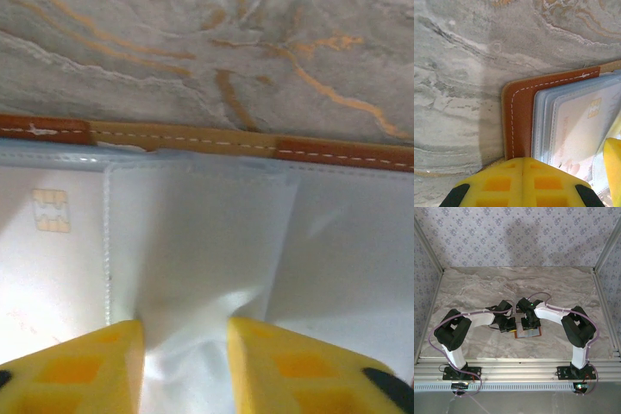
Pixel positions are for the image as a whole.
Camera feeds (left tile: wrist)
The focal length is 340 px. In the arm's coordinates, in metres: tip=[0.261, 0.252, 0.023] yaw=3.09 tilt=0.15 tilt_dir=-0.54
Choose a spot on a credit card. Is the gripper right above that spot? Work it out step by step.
Credit card: at (35, 259)
Where the gripper would land: (188, 323)
Error right in the image ≈ -0.043 m
Error up in the image ≈ 0.019 m
Image right, in the arm's axes = (cos(yaw), sin(yaw)) = (cos(3.09), sin(3.09)) = (-0.999, 0.052)
Image up, in the arm's axes = (-sin(yaw), cos(yaw)) = (-0.052, -0.999)
Move = error right * image right + error up * image up = -0.043 * (-0.999, 0.052) + 0.019 * (-0.052, -0.999) = (0.042, -0.021) m
Target = tip + move = (0.261, 0.252) + (0.042, -0.021) = (0.303, 0.231) m
Length of the move = sqrt(0.042^2 + (-0.021)^2) = 0.047 m
Lined up (within 0.02 m)? 0.047 >= 0.02, so no
